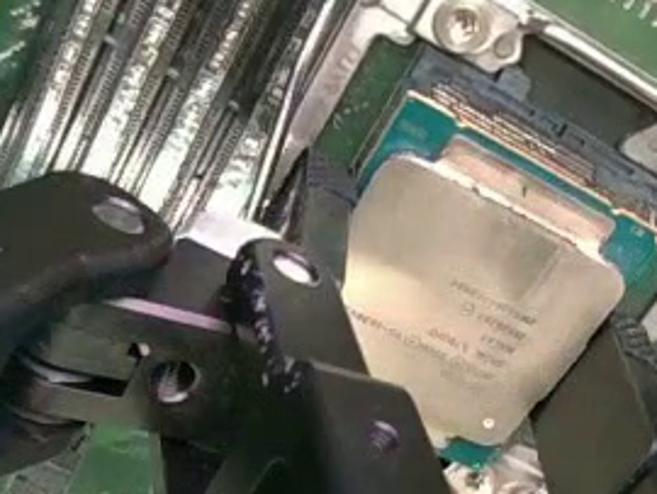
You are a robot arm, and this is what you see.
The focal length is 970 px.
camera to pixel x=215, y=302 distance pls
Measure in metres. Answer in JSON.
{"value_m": 0.113}
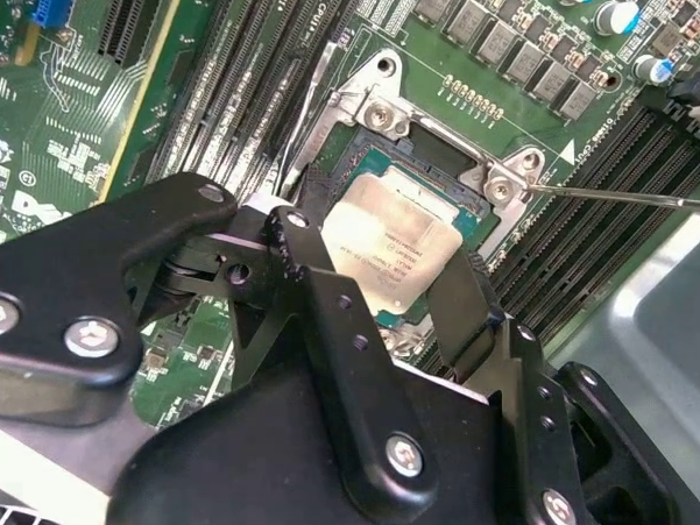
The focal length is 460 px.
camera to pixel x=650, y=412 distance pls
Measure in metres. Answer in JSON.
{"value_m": 0.146}
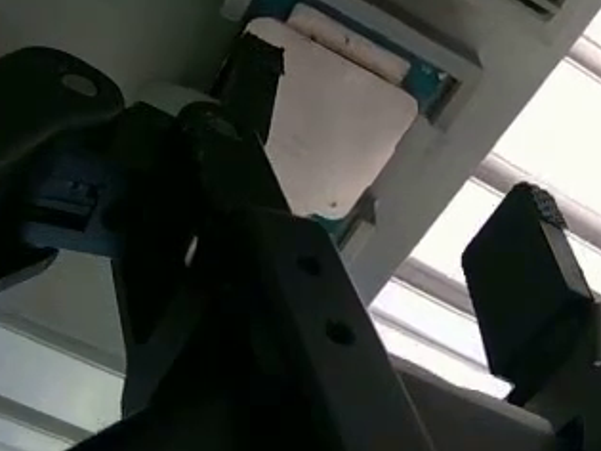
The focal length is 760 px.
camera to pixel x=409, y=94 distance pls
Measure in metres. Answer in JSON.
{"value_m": 0.165}
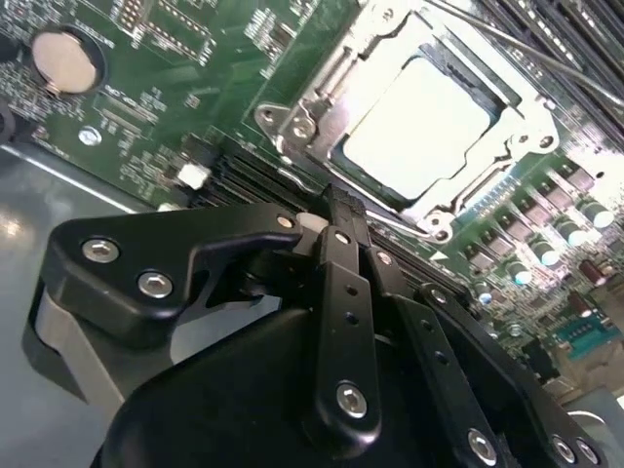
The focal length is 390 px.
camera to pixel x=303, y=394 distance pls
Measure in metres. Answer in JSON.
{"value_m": 0.067}
